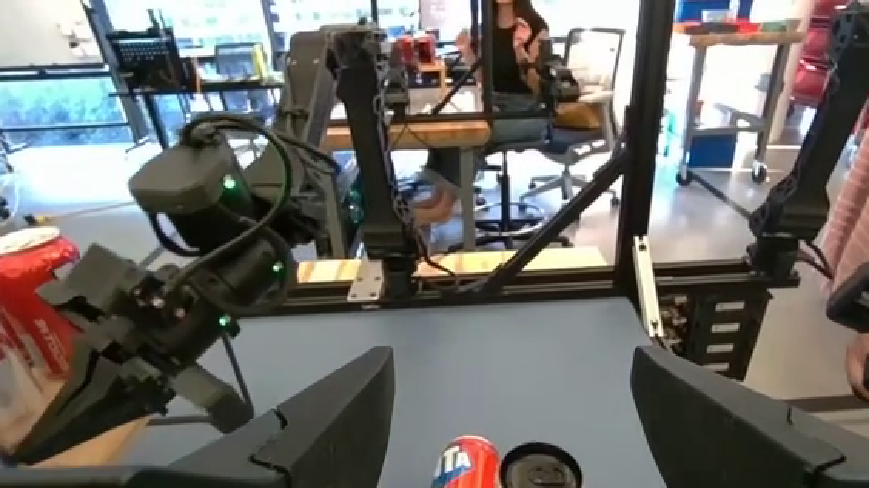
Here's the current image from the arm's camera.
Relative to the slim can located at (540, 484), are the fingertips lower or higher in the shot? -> In the shot, the fingertips appear higher than the slim can located at (540, 484).
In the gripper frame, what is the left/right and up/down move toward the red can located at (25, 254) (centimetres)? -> The in-plane displacement from the gripper axis to the red can located at (25, 254) amounts to 34 centimetres left and 5 centimetres down.
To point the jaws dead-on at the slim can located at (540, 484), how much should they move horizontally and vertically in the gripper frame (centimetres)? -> It's 3 centimetres right and 17 centimetres down in the gripper's frame.
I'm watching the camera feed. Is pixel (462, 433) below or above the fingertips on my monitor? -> Pixel (462, 433) appears below the fingertips in the picture.
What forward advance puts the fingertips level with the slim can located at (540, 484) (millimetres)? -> The slim can located at (540, 484): 152 millimetres.
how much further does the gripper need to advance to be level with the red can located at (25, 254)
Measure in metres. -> Approximately 0.26 metres.
